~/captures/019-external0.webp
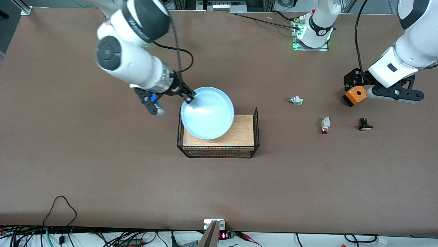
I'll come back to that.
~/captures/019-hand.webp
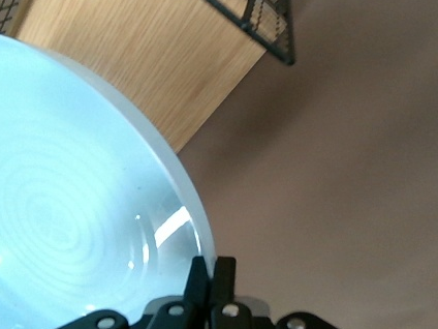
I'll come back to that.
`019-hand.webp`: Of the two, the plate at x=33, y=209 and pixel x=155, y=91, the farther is pixel x=155, y=91.
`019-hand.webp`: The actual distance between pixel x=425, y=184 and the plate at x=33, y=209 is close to 46 cm.
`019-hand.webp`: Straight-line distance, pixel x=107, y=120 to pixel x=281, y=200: 41 cm.
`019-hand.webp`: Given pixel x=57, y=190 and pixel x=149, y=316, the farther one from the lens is pixel x=57, y=190.
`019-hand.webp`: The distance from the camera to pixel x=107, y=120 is 16 cm.
